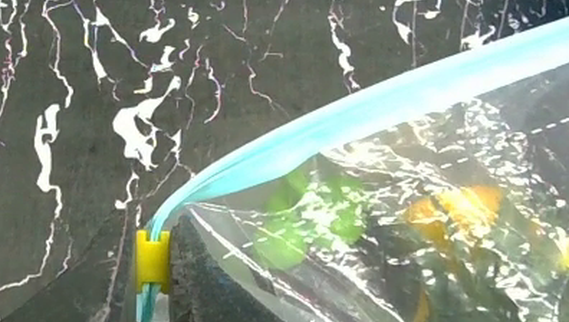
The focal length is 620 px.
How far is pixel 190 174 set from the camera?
34.9 cm

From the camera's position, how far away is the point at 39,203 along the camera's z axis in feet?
1.094

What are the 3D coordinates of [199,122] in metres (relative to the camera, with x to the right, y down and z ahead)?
(-0.050, -0.022, 0.357)

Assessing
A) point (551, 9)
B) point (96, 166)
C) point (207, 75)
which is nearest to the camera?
point (96, 166)

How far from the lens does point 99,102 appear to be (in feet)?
1.157

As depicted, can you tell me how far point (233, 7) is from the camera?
37.8 cm

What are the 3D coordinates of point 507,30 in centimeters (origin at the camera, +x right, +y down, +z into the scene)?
(12.8, -7.7, 39.6)

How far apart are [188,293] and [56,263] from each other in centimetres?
25.8

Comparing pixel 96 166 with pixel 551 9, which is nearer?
pixel 96 166

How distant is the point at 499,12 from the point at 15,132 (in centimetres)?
29.6

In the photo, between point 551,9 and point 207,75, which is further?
point 551,9

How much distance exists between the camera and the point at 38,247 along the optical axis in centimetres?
32.7

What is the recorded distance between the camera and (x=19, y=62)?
352mm

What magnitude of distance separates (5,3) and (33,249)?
155mm

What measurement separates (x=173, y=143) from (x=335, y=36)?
0.116 meters

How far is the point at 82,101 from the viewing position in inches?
13.83

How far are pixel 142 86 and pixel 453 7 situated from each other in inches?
7.53

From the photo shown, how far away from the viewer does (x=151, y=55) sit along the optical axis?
1.194ft

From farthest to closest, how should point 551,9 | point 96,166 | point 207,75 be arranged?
point 551,9 → point 207,75 → point 96,166

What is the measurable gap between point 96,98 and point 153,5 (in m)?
0.069

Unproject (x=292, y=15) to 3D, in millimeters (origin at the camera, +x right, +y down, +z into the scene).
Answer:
(3, -88, 382)

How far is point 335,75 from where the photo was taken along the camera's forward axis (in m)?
0.375
